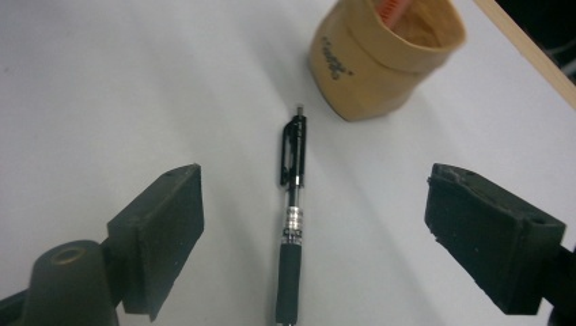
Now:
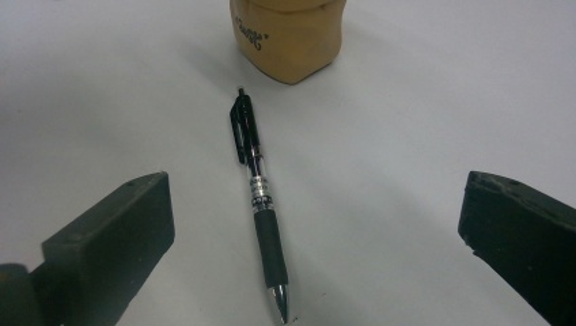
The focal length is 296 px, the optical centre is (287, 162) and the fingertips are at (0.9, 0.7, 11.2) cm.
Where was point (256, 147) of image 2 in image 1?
[300, 176]
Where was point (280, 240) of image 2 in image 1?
[299, 276]
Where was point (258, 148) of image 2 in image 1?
[302, 177]
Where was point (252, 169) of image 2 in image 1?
[291, 196]
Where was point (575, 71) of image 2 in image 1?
out of view
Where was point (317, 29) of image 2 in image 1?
[397, 88]
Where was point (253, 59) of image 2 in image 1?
[321, 82]
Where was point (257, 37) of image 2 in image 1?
[339, 68]
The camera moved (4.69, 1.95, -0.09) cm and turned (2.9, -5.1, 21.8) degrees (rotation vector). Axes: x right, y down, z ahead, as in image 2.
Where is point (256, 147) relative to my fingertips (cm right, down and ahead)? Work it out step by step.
Match in image 1: (300, 176)
Lens distortion: small
Corrected for the turn = (300, 176) rotated by (-2.9, 5.1, -21.8) degrees = (333, 180)
Parallax in x = 333 - 256 = 77 px
Pixels from centre = 333 - 287 = 46 px
Depth = (focal length * move right - pixels from centre * move ahead) / parallax = (296 * 4.69 - 46 * (-0.09)) / 77 = (1388.24 - (-4.14)) / 77 = 1392.38 / 77 = 18.1 cm
Right of the camera = (x - centre x) * depth / focal length = (256 - 287) * 18.1 / 296 = -1.9 cm
Down from the camera = (y - centre y) * depth / focal length = (147 - 162) * 18.1 / 296 = -0.9 cm
From the fingertips = (right, down, depth) - fingertips = (-1.9, -0.9, 18.1) - (0.9, 0.7, 11.2) = (-2.8, -1.6, 6.9) cm
Is that point where the fingertips would close? no
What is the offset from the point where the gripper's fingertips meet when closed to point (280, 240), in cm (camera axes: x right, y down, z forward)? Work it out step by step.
Match in image 1: (299, 276)
Lens distortion: small
Corrected for the turn = (299, 276) rotated by (-2.9, 5.1, -21.8) degrees = (371, 277)
Parallax in x = 371 - 280 = 91 px
Pixels from centre = 371 - 287 = 84 px
Depth = (focal length * move right - pixels from centre * move ahead) / parallax = (296 * 4.69 - 84 * (-0.09)) / 91 = (1388.24 - (-7.56)) / 91 = 1395.8 / 91 = 15.3 cm
Right of the camera = (x - centre x) * depth / focal length = (280 - 287) * 15.3 / 296 = -0.4 cm
Down from the camera = (y - centre y) * depth / focal length = (240 - 162) * 15.3 / 296 = 4.0 cm
From the fingertips = (right, down, depth) - fingertips = (-0.4, 4.0, 15.3) - (0.9, 0.7, 11.2) = (-1.3, 3.3, 4.1) cm
Is that point where the fingertips would close? no
